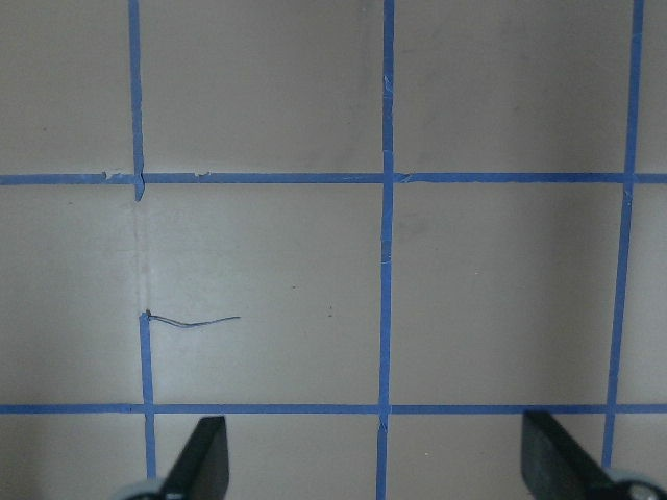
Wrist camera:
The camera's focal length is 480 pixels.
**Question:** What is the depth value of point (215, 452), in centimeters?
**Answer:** 13.1

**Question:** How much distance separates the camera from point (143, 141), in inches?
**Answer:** 18.6

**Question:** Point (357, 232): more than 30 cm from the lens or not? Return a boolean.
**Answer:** true

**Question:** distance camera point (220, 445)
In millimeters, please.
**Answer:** 137

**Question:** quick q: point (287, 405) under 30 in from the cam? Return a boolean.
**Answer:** true

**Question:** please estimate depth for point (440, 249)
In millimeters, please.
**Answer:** 487

